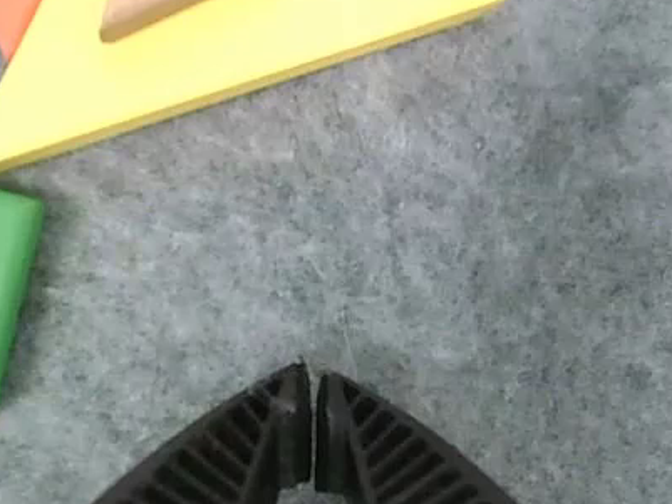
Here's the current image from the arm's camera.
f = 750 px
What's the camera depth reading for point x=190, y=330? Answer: Roughly 13.1 centimetres.
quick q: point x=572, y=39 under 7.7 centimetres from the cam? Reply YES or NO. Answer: NO.
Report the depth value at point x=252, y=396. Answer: Roughly 11.5 centimetres.
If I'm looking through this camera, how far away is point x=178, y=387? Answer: Roughly 13.0 centimetres.
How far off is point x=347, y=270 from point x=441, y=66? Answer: Roughly 4.3 centimetres.
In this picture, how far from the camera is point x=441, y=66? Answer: Roughly 14.3 centimetres.
